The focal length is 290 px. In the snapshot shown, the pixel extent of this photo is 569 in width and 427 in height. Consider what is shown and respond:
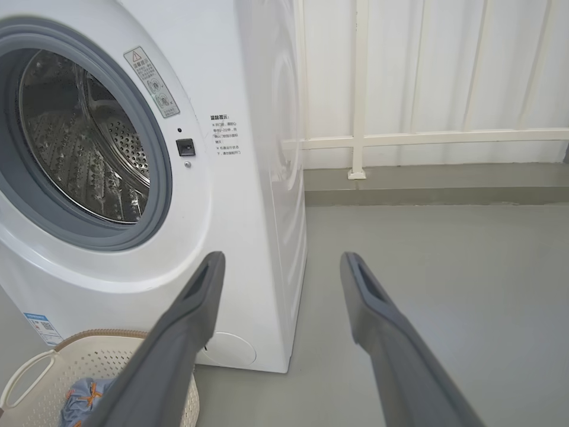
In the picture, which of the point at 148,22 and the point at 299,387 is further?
the point at 299,387

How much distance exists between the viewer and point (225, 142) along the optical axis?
32.8cm

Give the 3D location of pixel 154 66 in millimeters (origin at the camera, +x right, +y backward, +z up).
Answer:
(-145, -314, 163)

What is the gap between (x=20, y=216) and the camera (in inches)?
18.29

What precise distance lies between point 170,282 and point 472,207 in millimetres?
1049

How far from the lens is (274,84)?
404 mm

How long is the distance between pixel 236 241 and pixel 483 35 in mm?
1051

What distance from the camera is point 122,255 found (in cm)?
47.6

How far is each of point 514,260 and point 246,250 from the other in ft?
2.56

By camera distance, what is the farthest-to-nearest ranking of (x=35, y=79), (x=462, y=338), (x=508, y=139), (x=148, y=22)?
1. (x=508, y=139)
2. (x=462, y=338)
3. (x=35, y=79)
4. (x=148, y=22)

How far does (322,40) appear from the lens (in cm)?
101.5

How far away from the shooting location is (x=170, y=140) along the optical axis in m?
0.36

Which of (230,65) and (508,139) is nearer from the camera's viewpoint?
(230,65)

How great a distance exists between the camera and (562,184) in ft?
3.38

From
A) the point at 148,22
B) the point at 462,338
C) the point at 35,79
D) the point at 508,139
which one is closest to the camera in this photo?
the point at 148,22

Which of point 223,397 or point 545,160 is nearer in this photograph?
point 223,397

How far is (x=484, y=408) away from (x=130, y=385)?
24.70 inches

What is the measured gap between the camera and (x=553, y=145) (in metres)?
1.13

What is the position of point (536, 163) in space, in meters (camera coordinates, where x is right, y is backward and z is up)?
(1.000, -1.168, 0.197)

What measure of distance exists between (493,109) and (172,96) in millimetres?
1131

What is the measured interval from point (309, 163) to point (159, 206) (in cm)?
94.8

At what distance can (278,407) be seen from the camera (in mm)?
512

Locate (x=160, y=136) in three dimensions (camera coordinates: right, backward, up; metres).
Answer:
(-0.156, -0.358, 0.096)
